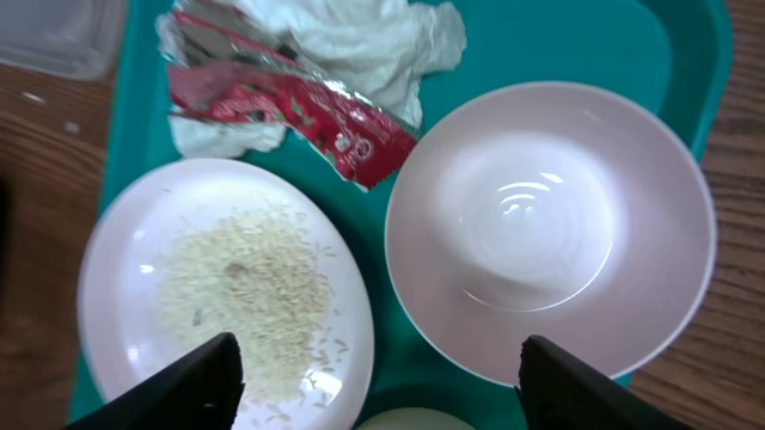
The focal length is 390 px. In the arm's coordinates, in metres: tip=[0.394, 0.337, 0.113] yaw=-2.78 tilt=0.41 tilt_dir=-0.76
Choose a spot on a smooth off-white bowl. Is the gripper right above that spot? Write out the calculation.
Smooth off-white bowl: pixel (551, 233)
Going straight down, the gripper lands at: (409, 287)
Offset right in the image ≈ 0.063 m
Offset up in the image ≈ 0.020 m
Image right, in the arm's axes = (cos(yaw), sin(yaw)) = (cos(-2.78), sin(-2.78)) = (-0.935, -0.354)
Image up, in the arm's axes = (-sin(yaw), cos(yaw)) = (0.354, -0.935)
Move = offset right × image right + offset up × image up = 0.063 × (-0.935, -0.354) + 0.020 × (0.354, -0.935) = (-0.052, -0.041) m
Goal = tip + move = (0.394, 0.337) + (-0.052, -0.041) = (0.342, 0.296) m
Distance to move = √((-0.052)² + (-0.041)²) = 0.066 m
Lined up (within 0.02 m)? 0.066 ≥ 0.02, so no
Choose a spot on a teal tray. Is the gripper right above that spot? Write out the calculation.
Teal tray: pixel (647, 48)
Going straight down, the gripper lands at: (409, 287)
Offset right in the image ≈ 0.104 m
Offset up in the image ≈ 0.105 m
Image right, in the arm's axes = (cos(yaw), sin(yaw)) = (cos(-2.78), sin(-2.78)) = (-0.935, -0.354)
Image up, in the arm's axes = (-sin(yaw), cos(yaw)) = (0.354, -0.935)
Move = offset right × image right + offset up × image up = 0.104 × (-0.935, -0.354) + 0.105 × (0.354, -0.935) = (-0.060, -0.135) m
Goal = tip + move = (0.394, 0.337) + (-0.060, -0.135) = (0.334, 0.202) m
Distance to move = √((-0.060)² + (-0.135)²) = 0.148 m
Lined up (within 0.02 m)? 0.148 ≥ 0.02, so no
